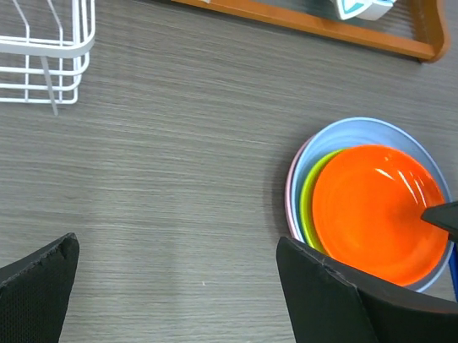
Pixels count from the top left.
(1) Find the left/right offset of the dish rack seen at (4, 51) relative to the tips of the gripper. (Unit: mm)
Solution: Left 113 millimetres.
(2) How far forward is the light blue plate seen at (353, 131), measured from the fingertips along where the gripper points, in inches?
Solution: 8.7 inches.
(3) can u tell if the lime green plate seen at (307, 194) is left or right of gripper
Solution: Right.
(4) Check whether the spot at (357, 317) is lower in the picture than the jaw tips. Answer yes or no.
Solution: Yes.
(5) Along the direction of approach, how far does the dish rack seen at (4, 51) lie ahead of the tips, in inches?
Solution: 5.1 inches.
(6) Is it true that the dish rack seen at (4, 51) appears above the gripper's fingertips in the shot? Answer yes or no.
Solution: Yes.
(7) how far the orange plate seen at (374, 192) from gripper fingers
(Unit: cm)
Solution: 30.5 centimetres.
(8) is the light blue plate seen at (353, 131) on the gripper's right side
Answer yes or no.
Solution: Yes.
